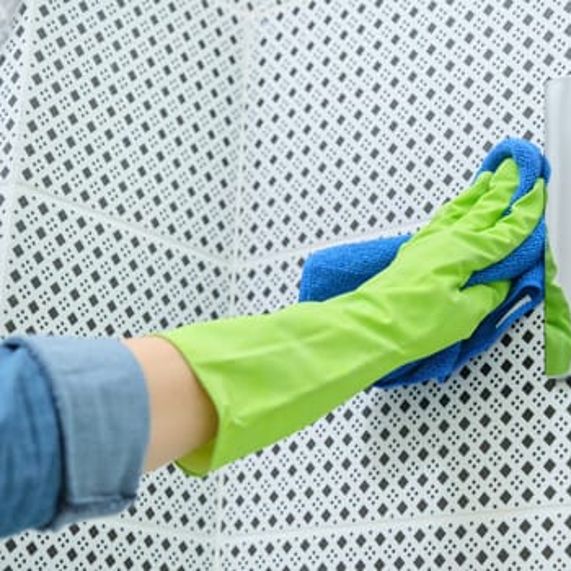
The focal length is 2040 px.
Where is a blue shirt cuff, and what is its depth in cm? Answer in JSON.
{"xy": [95, 421], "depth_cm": 115.3}
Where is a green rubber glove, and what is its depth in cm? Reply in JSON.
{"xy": [356, 325], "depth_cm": 136.0}
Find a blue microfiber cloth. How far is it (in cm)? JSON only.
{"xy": [384, 250], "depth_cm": 150.1}
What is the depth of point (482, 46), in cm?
161.5
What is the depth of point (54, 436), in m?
1.138
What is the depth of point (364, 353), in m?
1.359
